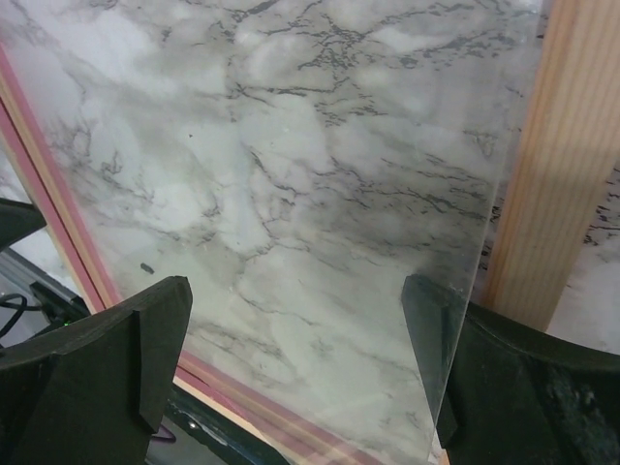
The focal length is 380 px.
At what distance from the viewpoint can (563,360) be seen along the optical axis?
0.065m

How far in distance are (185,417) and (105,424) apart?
1.218 ft

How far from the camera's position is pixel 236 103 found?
153 millimetres

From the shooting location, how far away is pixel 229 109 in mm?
158

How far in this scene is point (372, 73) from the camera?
0.118 meters

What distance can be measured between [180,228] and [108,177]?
0.210 feet

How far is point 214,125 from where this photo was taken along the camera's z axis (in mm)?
167

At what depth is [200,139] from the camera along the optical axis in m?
0.176

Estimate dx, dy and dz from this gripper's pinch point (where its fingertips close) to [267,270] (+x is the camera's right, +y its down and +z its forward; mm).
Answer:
(-17, -1, 51)

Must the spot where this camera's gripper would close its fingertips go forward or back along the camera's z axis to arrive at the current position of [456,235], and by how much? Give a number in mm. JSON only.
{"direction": "back", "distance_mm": 18}

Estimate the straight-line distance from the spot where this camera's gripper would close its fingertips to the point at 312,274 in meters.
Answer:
0.034

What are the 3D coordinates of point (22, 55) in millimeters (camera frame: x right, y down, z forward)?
(-172, -106, 224)

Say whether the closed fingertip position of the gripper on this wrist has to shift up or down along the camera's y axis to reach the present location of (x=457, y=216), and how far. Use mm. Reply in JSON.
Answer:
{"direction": "up", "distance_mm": 26}

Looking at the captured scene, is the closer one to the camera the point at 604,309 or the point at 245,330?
the point at 604,309

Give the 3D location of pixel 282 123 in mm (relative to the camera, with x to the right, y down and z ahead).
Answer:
(-12, -43, 146)

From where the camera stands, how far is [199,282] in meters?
0.247

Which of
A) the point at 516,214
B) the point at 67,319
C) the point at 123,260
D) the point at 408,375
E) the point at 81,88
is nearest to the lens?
the point at 516,214

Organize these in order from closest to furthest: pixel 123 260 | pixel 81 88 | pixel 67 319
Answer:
pixel 81 88, pixel 123 260, pixel 67 319

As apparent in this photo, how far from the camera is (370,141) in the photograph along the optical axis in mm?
130

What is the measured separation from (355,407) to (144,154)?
187 mm

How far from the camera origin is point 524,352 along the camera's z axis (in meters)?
0.073

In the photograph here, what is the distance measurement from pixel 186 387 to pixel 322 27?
317mm

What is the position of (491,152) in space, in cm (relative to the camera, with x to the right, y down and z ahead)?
(5.2, -2.4, 11.1)

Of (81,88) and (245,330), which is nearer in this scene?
(81,88)

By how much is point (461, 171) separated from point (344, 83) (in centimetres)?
4.7

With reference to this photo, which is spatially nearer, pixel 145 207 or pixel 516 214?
pixel 516 214

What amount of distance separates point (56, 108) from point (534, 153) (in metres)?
0.262
